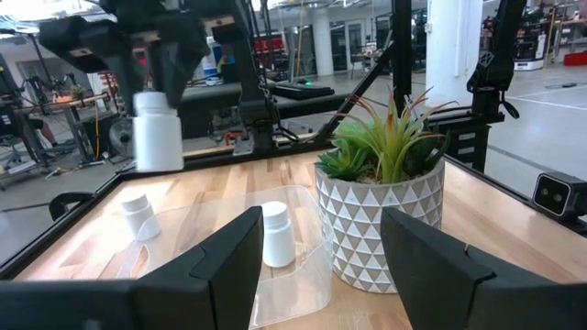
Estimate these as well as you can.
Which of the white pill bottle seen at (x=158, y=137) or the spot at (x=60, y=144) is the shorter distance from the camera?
white pill bottle seen at (x=158, y=137)
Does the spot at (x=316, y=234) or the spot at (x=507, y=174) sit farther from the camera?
spot at (x=507, y=174)
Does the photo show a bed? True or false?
false
